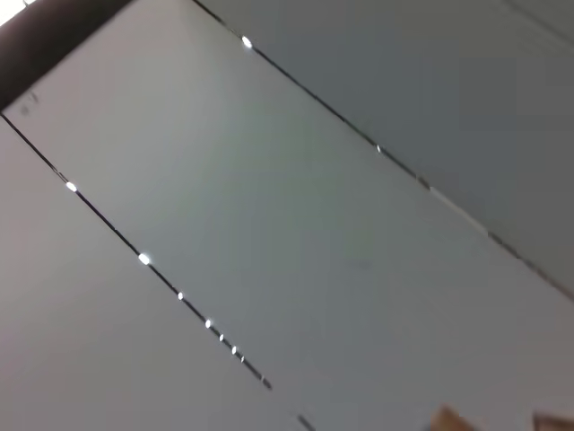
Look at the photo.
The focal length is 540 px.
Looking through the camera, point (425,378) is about 0.827 m away.
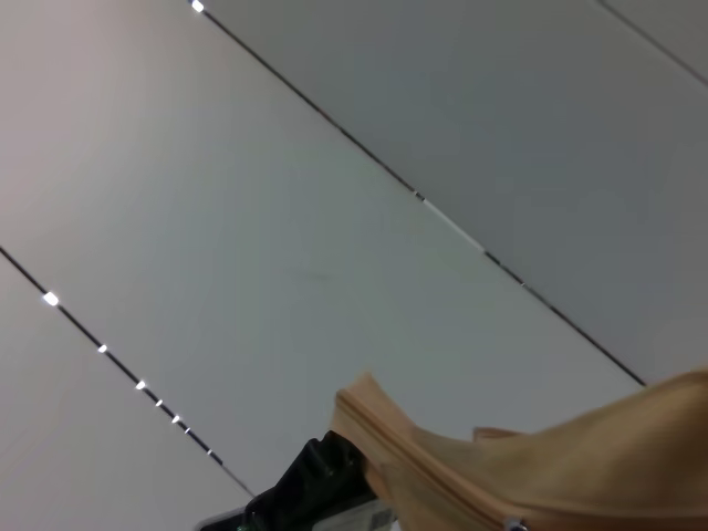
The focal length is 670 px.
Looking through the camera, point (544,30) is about 0.597 m away.
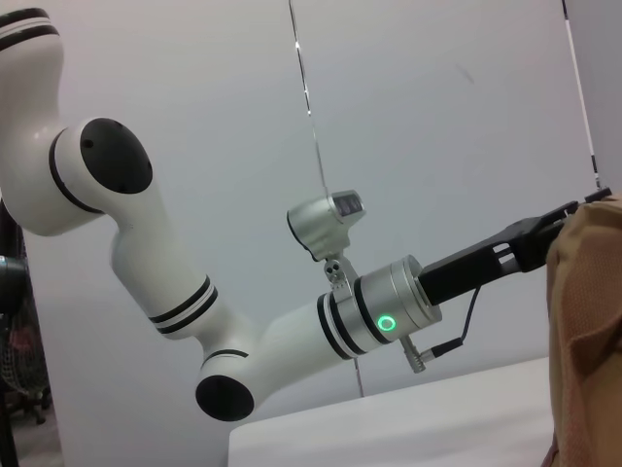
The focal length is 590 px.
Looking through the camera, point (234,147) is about 0.861 m away.
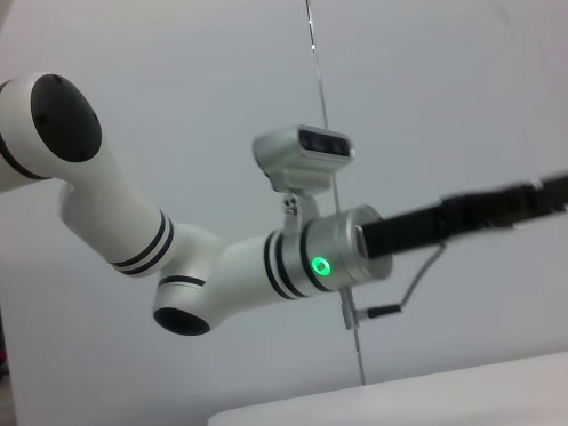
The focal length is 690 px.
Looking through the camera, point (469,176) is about 0.889 m away.
